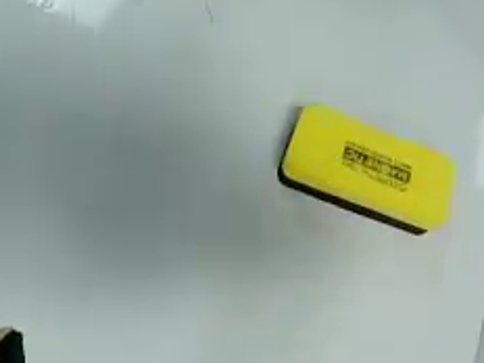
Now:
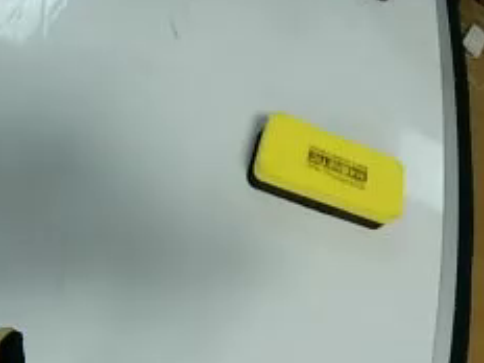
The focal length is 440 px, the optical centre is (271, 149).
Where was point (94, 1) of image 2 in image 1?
out of view
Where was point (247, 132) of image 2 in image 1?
[280, 125]
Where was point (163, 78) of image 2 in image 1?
[194, 65]
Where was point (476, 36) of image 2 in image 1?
out of view
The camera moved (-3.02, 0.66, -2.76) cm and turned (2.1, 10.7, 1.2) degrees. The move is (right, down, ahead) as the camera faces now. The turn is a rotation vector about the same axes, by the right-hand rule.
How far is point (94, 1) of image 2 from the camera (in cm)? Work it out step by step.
Same point in image 1: out of view, so can't triangulate
Depth ≈ 31.9 cm
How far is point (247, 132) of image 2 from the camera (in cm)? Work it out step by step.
Same point in image 1: (280, 125)
Lens distortion: small
Without the rotation = (280, 125) rotated by (-2.1, -10.7, -1.2) degrees = (197, 142)
Shift in x = 197 - 247 = -50 px
Pixels from centre = 197 - 271 = -74 px
Depth = (focal length × move right - pixels from centre × move ahead) / shift = (440 × (-3.02) - (-74) × (-2.76)) / (-50) = (-1328.8 - 204.24) / (-50) = -1533.04 / (-50) = 30.7 cm
